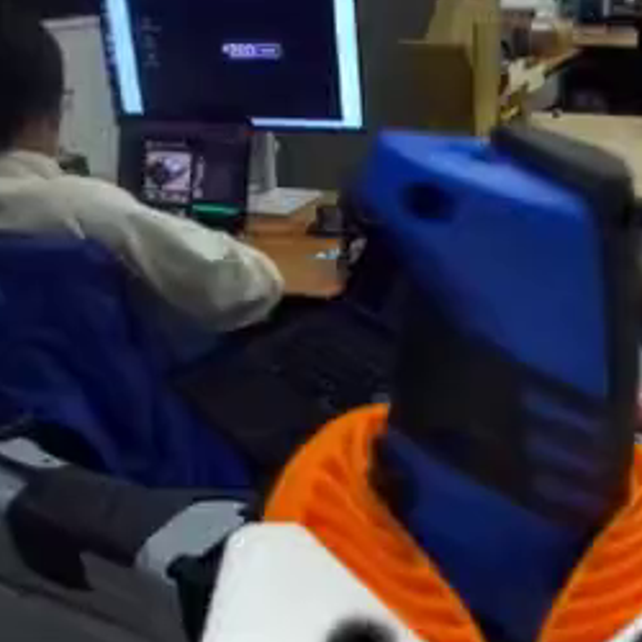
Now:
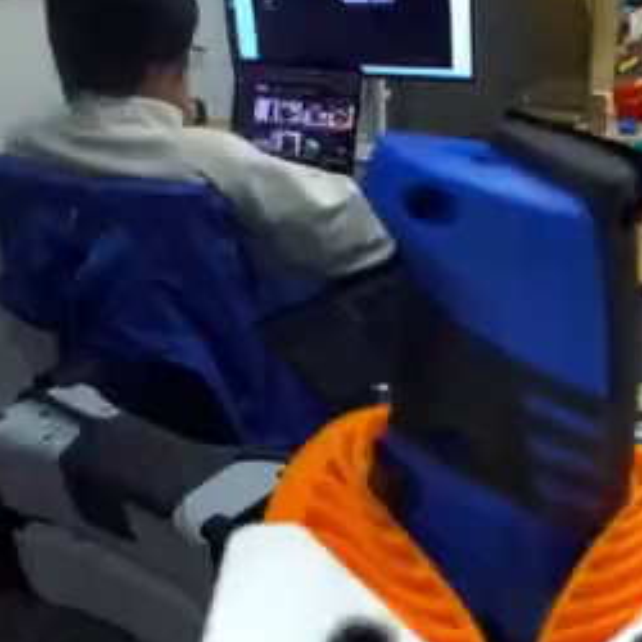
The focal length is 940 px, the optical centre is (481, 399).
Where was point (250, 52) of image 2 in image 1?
[134, 107]
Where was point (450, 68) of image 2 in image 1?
[340, 119]
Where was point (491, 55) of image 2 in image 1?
[378, 106]
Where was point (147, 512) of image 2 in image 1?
[106, 559]
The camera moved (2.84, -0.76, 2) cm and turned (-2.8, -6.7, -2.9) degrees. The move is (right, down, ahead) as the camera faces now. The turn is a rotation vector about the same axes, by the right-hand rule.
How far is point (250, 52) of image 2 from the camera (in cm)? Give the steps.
Match in image 1: (134, 107)
Lens distortion: small
With the camera's turn undone = (134, 107) rotated by (2.8, 6.7, 2.9) degrees = (265, 53)
Shift in x = 265 - 250 = 15 px
Pixels from centre = 265 - 481 = -216 px
Depth = (focal length · move right - pixels from centre · move ahead) / shift = (940 · 2.84 - (-216) · 2) / 15 = (2669.6 - (-432)) / 15 = 3101.6 / 15 = 206.8 cm
